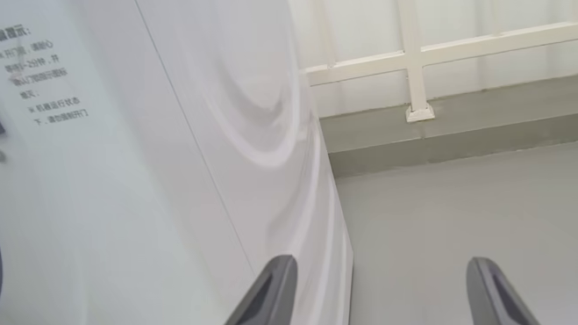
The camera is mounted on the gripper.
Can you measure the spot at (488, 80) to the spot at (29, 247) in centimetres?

119.6 cm

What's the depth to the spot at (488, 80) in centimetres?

Looks like 120.6 cm.

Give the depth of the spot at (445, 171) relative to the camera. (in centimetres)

Its depth is about 100.2 cm.

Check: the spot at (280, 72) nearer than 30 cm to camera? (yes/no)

No

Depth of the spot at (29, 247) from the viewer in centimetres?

The spot at (29, 247) sits about 31.3 cm away.

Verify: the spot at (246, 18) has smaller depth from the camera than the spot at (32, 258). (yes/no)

No

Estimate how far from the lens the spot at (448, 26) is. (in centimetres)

Somewhere near 110.1 cm.

